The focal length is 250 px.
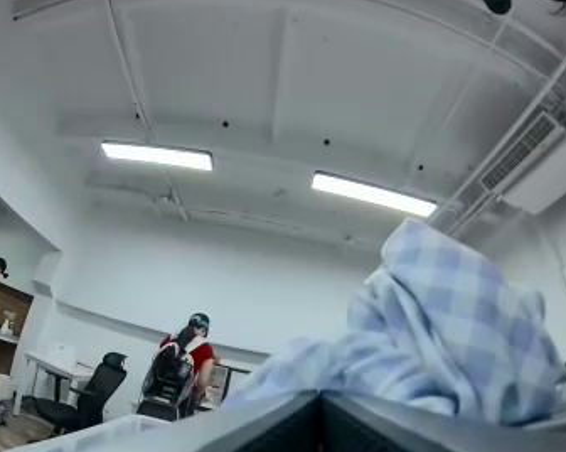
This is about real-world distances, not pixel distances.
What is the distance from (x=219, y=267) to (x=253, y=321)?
80.0 centimetres

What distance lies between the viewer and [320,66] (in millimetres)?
1909

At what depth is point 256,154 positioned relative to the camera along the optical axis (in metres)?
2.439

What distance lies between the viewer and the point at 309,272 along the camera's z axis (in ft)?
10.304

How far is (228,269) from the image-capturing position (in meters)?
3.107

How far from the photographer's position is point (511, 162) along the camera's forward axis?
5.193 ft

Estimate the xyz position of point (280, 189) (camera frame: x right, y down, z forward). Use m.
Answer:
(-0.032, -0.429, 3.015)

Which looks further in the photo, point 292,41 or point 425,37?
point 292,41

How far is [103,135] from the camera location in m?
2.574

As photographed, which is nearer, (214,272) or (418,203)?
(418,203)

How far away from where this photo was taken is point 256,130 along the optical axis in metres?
2.543

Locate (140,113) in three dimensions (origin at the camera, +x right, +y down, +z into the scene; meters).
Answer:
(-1.232, -0.988, 2.043)

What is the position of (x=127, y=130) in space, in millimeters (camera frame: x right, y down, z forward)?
(-1725, -1085, 2608)

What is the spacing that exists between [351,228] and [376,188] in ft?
3.487

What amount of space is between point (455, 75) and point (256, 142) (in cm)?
185.7

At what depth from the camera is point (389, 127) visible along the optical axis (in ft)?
7.193

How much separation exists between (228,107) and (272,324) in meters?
2.342

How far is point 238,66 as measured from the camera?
2039 millimetres

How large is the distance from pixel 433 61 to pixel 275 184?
6.474 feet

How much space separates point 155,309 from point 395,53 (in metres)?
3.470

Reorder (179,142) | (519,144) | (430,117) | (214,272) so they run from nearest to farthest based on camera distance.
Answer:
(519,144)
(430,117)
(179,142)
(214,272)

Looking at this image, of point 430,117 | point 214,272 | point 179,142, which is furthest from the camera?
point 214,272

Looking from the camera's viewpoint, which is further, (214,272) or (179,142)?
(214,272)
